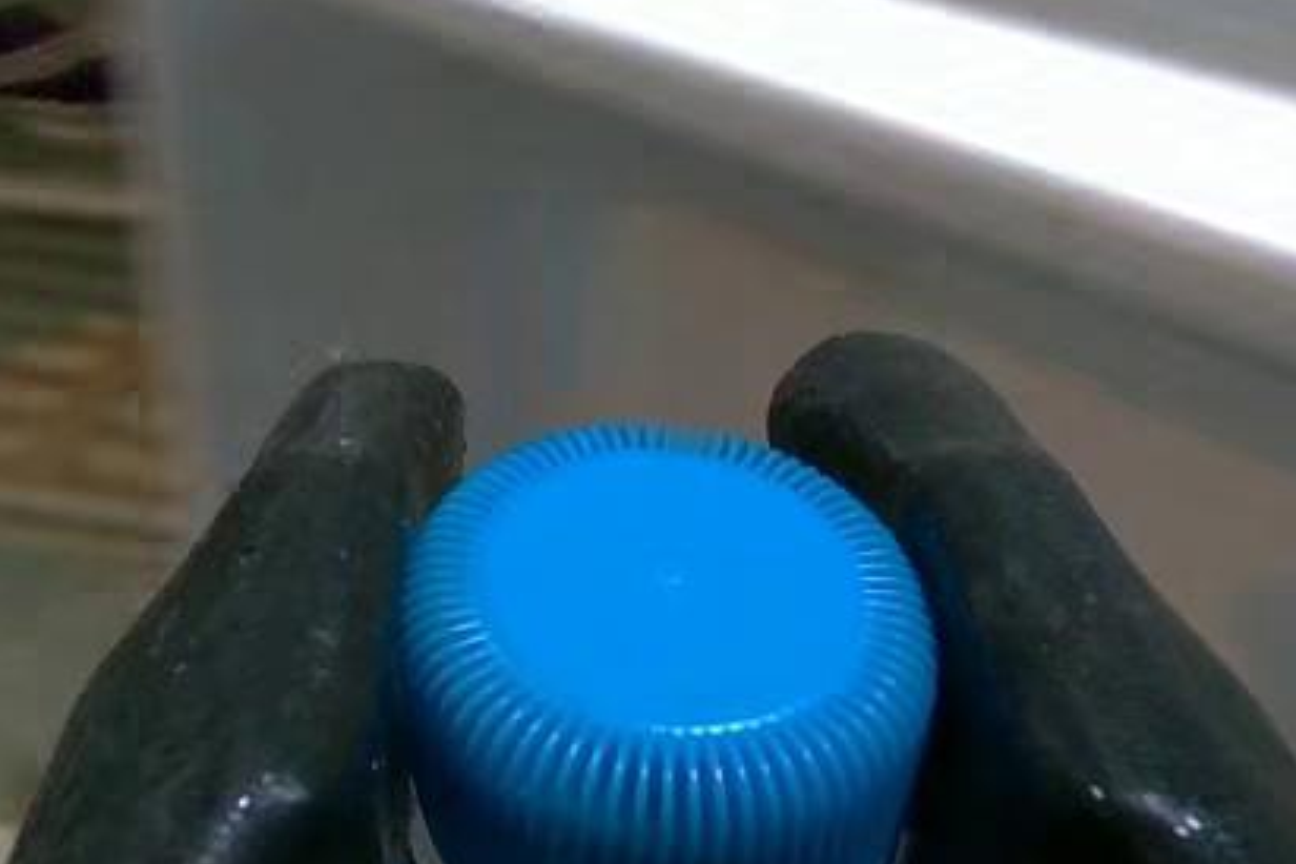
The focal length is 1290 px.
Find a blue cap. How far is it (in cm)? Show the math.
Position in the image: (673, 648)
Endpoints: (408, 706), (928, 706)
Size in pixels = 928 - 408 = 520 px
Real size: about 2.6 cm
Distance from the camera = focal length * real size / size in pixels = 1290 * 2.6 / 520 = 6.5 cm
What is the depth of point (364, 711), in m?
0.061
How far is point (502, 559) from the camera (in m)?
0.071
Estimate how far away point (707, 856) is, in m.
0.060
